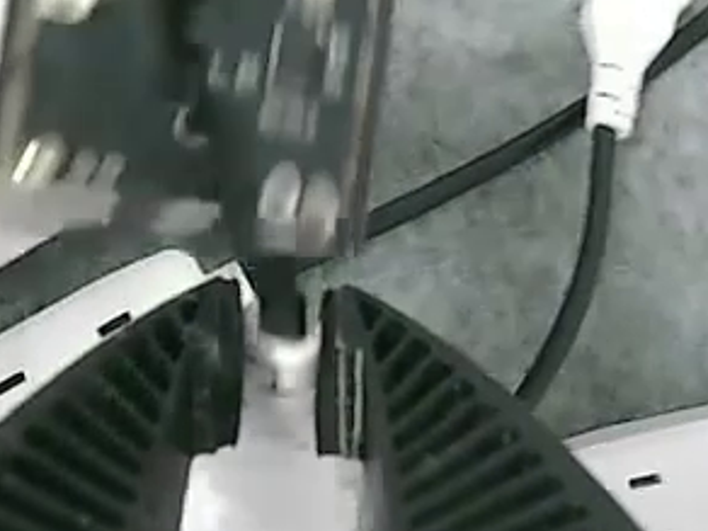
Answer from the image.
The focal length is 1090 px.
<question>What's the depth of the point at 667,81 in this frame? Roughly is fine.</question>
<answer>Roughly 25 cm.</answer>
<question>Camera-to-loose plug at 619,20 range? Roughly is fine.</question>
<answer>Roughly 23 cm from the viewpoint.</answer>
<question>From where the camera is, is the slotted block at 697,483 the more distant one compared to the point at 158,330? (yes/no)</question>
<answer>yes</answer>
